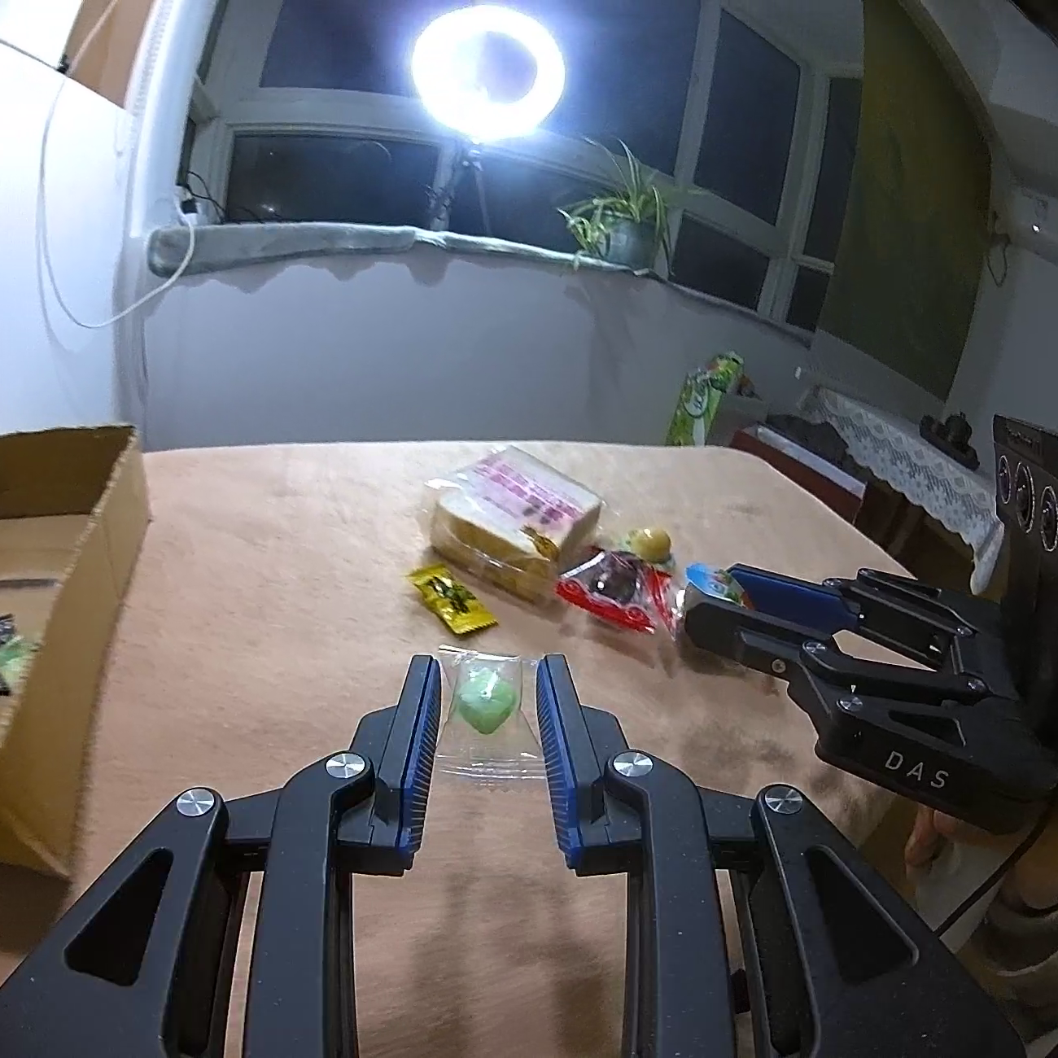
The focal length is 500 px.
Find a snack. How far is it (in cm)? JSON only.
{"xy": [446, 596], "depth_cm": 26.4}
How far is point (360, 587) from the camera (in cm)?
26.9
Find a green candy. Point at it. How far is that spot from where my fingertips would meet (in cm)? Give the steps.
Where the fingertips would meet: pixel (486, 670), depth ~ 13.1 cm
Green candy: pixel (487, 699), depth ~ 11.4 cm
Forward = object depth - fingertip depth = 11.4 - 13.1 = -1.7 cm
Right of the fingertips ~ 0.0 cm
Down from the fingertips ~ 0.3 cm
Total distance = sqrt(forward**2 + right**2 + down**2) = sqrt((-1.7)**2 + 0.0**2 + 0.3**2) = 1.7 cm
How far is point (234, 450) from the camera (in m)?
0.376
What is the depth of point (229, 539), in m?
0.281
